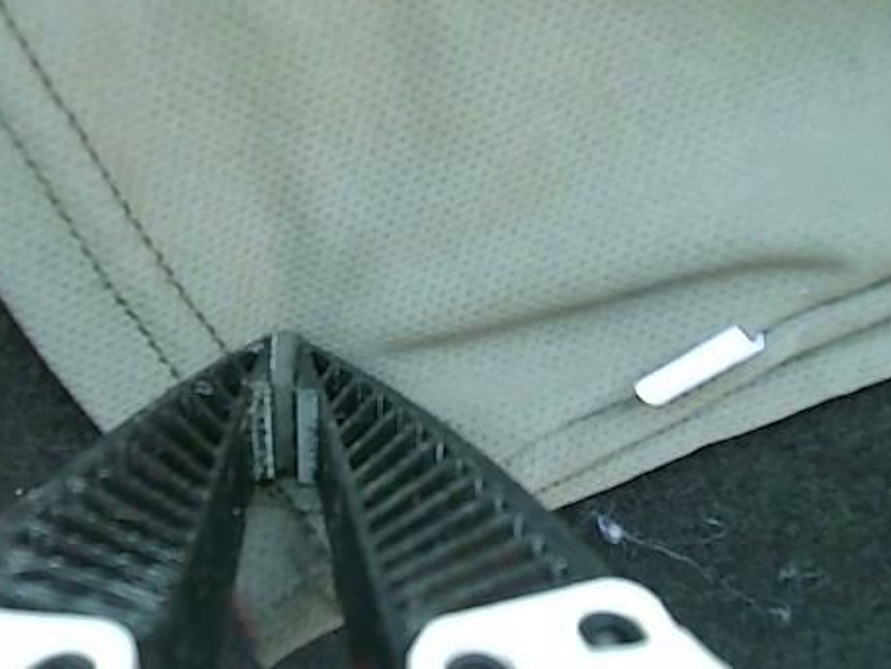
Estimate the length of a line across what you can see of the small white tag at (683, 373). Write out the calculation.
Physical size ≈ 2.2 cm
Opposite edges: (639, 399), (754, 334)
Apparent size = sqrt((754 - 639)^2 + (399 - 334)^2) = 132 px
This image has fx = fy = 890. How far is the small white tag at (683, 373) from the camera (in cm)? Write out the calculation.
Distance from the camera = focal length * physical size / apparent size = 890 * 2.2 / 132 = 14.8 cm
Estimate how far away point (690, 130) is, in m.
0.145
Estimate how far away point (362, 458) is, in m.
0.118
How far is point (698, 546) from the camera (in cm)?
14.4
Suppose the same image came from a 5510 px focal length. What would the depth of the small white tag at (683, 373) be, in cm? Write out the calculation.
Distance from the camera = focal length * physical size / apparent size = 5510 * 2.2 / 132 = 91.8 cm
